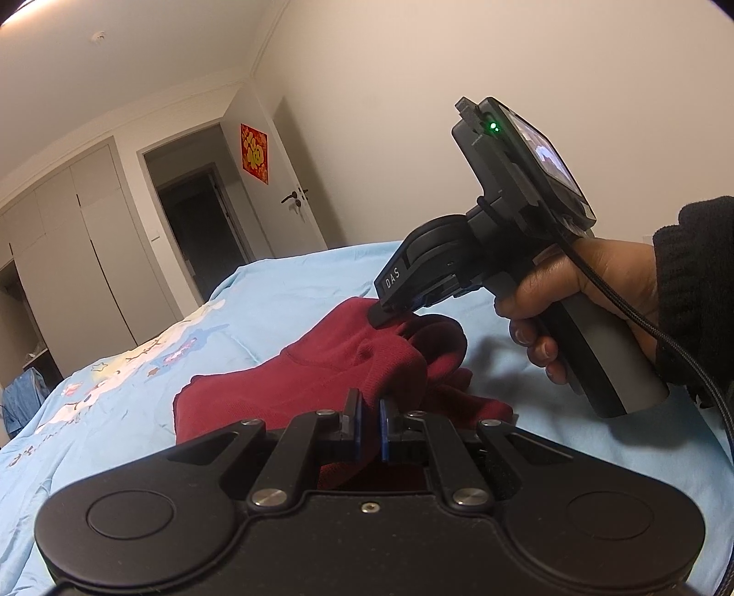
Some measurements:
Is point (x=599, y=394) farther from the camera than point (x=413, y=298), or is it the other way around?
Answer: Point (x=413, y=298).
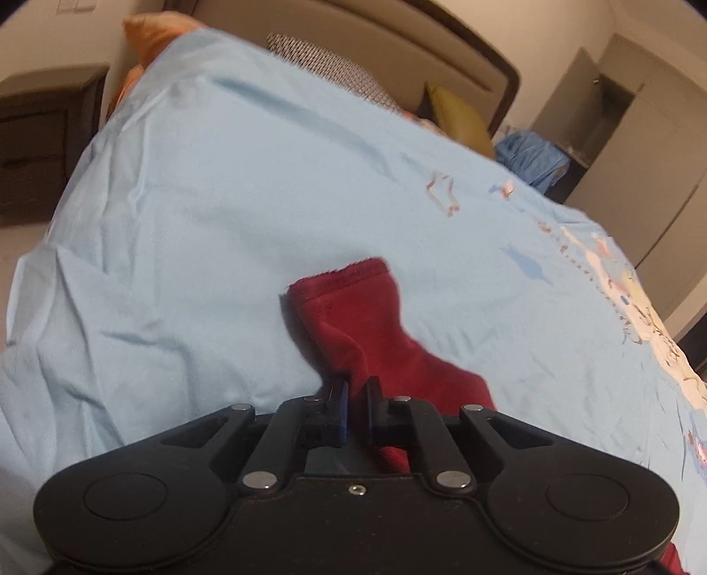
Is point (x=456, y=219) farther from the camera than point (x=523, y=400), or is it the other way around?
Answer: Point (x=456, y=219).
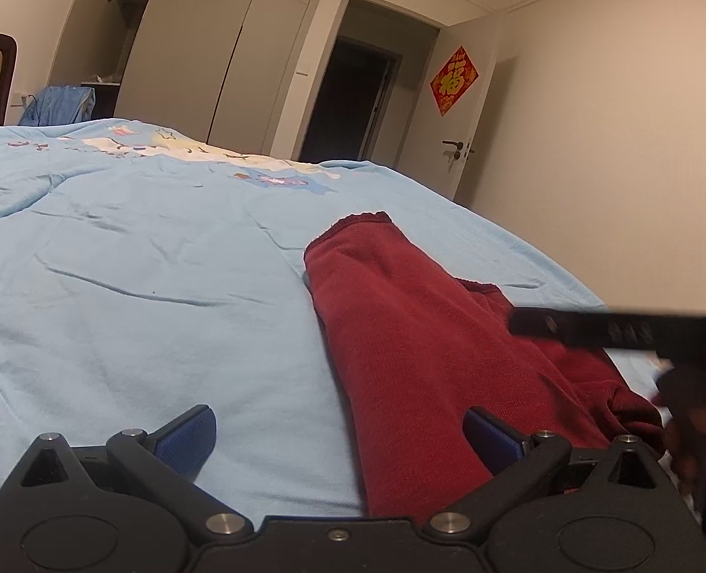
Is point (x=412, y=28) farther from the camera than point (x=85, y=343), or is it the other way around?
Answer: Point (x=412, y=28).
